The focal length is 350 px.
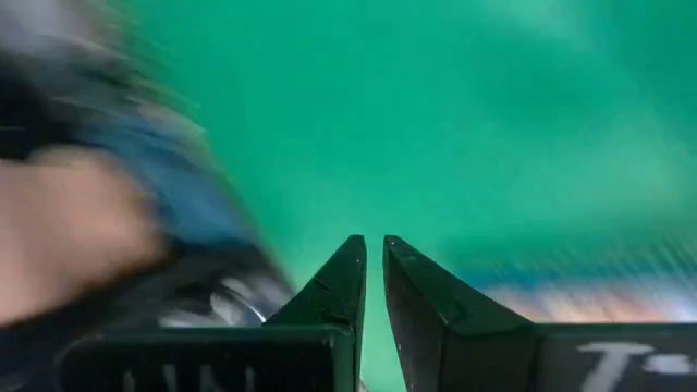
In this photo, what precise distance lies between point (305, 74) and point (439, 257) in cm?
12.8

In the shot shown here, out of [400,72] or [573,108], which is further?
[400,72]

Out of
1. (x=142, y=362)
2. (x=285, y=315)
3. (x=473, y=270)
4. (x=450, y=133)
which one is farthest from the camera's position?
(x=473, y=270)

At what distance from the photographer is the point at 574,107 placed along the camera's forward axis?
13.3 cm

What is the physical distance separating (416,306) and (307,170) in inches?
6.55

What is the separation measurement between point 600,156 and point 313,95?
0.14 m

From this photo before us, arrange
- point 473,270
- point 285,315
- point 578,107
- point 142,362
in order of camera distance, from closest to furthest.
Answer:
1. point 142,362
2. point 285,315
3. point 578,107
4. point 473,270

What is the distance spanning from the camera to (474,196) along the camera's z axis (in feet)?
0.56

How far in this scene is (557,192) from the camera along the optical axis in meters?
0.15

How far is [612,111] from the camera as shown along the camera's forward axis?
127mm

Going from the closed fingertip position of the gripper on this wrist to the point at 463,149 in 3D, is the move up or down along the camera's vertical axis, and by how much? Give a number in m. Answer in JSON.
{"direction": "up", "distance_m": 0.040}

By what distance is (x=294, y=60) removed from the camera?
0.20 meters

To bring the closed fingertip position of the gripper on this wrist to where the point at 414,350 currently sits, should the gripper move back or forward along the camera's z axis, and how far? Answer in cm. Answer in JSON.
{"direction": "back", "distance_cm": 3.1}

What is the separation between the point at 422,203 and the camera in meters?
0.19

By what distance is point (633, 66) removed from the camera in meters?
0.12

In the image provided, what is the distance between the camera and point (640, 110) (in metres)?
0.12

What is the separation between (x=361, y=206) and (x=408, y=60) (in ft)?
0.29

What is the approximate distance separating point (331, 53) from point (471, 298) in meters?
0.15

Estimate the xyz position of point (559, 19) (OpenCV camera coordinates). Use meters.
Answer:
(0.075, -0.063, 0.125)

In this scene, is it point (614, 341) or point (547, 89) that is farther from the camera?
point (547, 89)

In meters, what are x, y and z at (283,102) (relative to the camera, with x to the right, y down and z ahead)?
(-0.039, -0.057, 0.220)

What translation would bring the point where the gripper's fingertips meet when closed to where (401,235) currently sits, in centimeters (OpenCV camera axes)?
(2.1, 0.5, 9.9)

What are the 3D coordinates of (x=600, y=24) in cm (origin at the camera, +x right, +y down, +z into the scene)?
(8.6, -5.8, 11.9)

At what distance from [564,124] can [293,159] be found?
155 mm

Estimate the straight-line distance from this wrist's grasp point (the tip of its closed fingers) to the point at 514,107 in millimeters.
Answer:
88

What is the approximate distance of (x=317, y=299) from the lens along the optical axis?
67 mm

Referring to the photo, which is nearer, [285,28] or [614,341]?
[614,341]
